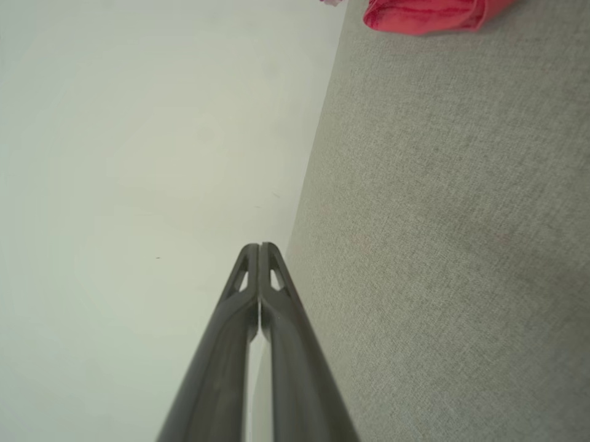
Could you estimate how far point x=453, y=410 is from the camera?
Point x=453, y=410 has a depth from the camera of 0.161 m.
please estimate depth for point x=580, y=96
The distance from the camera to point x=580, y=96 is 0.131 m.
Which one is more in the foreground, point x=445, y=160 or point x=399, y=175?
Checking point x=445, y=160 against point x=399, y=175, the one with less depth is point x=445, y=160.
From where this photo was taken, how far away is point x=466, y=32?
Measured from the camera, point x=466, y=32 is 0.192 m away.
